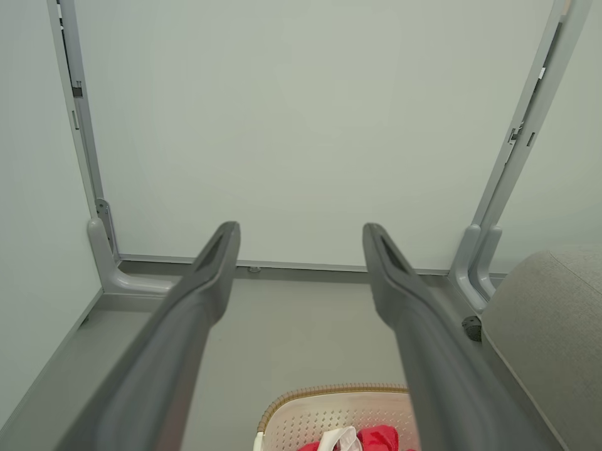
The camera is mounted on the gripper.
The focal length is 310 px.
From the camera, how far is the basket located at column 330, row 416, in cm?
48.9
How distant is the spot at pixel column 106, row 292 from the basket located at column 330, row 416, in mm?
547
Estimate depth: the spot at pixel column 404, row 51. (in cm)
61.9
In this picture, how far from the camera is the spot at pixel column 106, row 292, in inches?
26.8
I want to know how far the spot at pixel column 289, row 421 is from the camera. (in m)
0.467
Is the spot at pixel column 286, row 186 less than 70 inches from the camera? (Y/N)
Y
